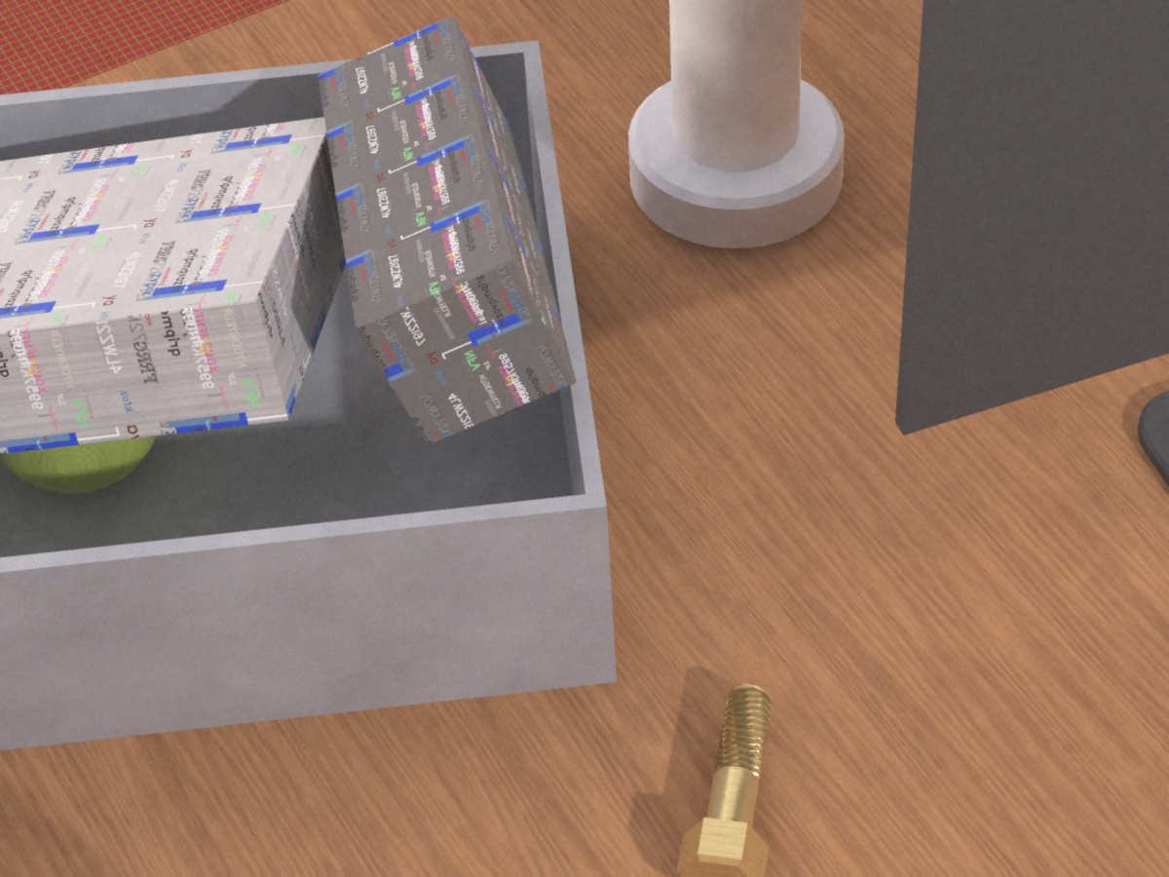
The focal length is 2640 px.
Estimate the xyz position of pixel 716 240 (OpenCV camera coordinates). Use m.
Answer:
(0.067, -0.101, 1.343)

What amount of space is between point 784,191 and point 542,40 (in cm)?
21.1

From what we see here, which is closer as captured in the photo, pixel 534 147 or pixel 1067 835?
pixel 1067 835

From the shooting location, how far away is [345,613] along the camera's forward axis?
1115 mm

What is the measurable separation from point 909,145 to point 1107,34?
45.6cm

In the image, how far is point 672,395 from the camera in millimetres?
1285

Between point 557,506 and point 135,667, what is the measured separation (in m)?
0.199

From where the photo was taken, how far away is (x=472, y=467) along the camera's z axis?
1.255 metres

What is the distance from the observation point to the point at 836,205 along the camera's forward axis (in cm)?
136.9

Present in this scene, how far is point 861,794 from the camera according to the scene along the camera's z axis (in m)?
1.125

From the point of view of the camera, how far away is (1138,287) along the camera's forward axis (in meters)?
1.051

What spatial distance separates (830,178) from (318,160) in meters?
0.291

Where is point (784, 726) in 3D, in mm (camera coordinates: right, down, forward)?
(87, 125, 1151)

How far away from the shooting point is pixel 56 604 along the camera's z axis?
3.579 ft

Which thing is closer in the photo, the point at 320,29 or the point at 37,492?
the point at 37,492

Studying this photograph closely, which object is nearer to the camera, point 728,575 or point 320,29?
point 728,575

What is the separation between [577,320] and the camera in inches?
45.42
